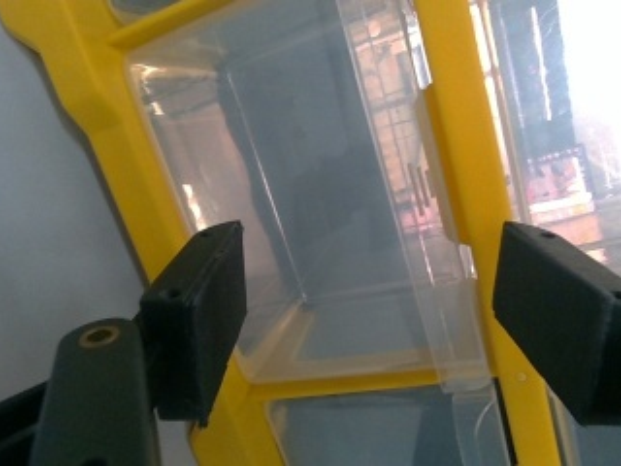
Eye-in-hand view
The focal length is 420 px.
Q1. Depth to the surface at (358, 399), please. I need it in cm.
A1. 14

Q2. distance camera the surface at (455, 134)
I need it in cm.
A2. 10

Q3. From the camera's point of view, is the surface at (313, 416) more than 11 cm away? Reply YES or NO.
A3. YES

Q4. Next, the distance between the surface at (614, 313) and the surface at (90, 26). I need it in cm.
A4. 14

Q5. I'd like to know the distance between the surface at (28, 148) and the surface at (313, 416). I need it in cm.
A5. 12

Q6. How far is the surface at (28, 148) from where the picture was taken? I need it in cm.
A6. 12

